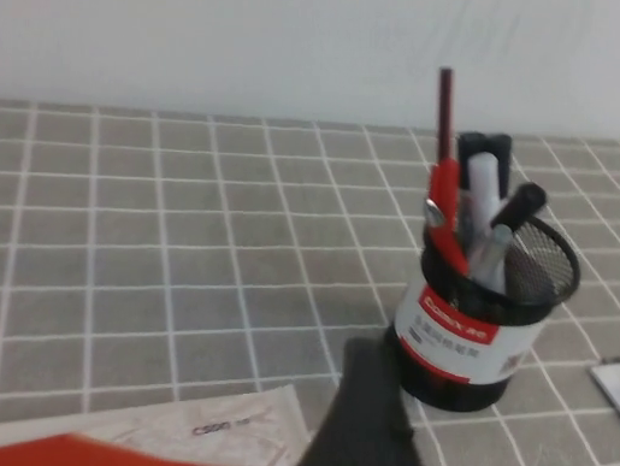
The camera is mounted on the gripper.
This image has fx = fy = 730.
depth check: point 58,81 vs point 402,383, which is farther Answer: point 58,81
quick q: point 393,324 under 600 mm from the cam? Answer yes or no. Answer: yes
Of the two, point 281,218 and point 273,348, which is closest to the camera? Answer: point 273,348
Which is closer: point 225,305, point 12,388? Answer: point 12,388
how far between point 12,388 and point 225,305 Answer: 140 mm
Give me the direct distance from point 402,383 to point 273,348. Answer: 83 mm
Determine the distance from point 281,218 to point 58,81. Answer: 231 mm
